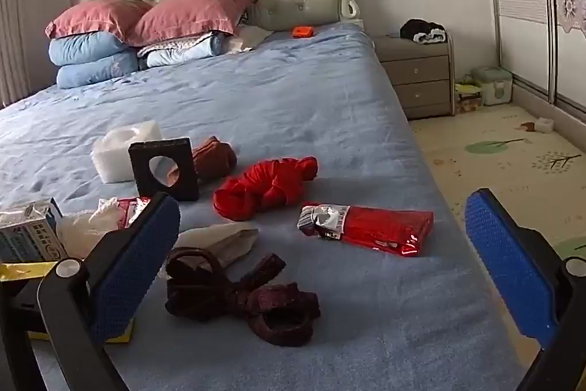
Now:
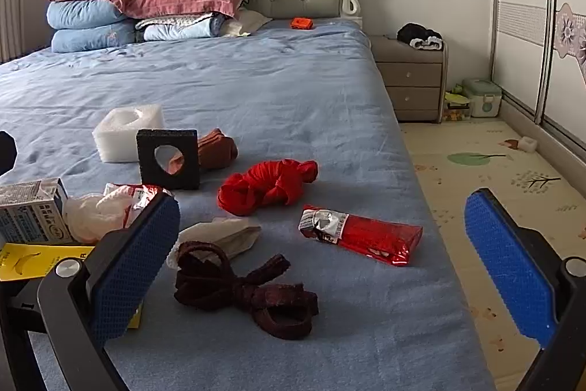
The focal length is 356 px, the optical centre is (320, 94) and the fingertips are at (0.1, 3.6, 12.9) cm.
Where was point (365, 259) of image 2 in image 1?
[372, 253]
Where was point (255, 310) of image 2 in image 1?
[251, 318]
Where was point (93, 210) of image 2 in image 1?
[85, 226]
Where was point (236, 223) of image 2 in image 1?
[230, 227]
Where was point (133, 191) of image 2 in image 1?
[127, 205]
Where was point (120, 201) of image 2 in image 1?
[112, 215]
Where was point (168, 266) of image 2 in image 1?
[160, 274]
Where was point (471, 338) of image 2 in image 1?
[496, 330]
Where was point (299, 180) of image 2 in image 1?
[298, 178]
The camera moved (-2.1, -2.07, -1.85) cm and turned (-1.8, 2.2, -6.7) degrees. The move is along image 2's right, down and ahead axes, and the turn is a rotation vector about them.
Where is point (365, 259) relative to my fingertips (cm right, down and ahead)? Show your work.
Match in image 1: (372, 253)
Lens distortion: too large to triangulate
Depth ~ 26.2 cm
Right of the camera ~ 3.7 cm
Down from the camera ~ 13.2 cm
Offset = (right, down, depth) - fingertips = (3.7, 13.2, 26.2) - (0.1, 3.6, 12.9) = (3.6, 9.6, 13.3) cm
If I closed now, would that point be between the fingertips? no
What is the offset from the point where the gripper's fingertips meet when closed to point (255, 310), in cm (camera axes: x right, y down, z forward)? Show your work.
Match in image 1: (251, 318)
Lens distortion: too large to triangulate
Depth ~ 19.9 cm
Right of the camera ~ -4.2 cm
Down from the camera ~ 14.1 cm
Offset = (right, down, depth) - fingertips = (-4.2, 14.1, 19.9) - (0.1, 3.6, 12.9) = (-4.3, 10.5, 7.0) cm
If I closed now, would that point be between the fingertips? no
